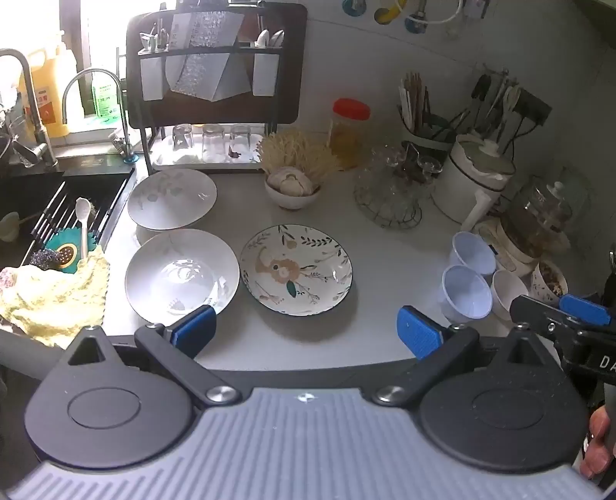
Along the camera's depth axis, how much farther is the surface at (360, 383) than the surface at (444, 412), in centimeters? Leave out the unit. 33.1
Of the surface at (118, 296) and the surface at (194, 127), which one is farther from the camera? surface at (194, 127)
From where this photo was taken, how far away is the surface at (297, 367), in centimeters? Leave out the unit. 38.3
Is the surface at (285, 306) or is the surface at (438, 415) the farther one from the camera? surface at (285, 306)
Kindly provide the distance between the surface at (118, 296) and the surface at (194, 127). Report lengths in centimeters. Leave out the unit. 41.9
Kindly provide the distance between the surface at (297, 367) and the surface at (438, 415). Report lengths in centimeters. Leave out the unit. 36.5
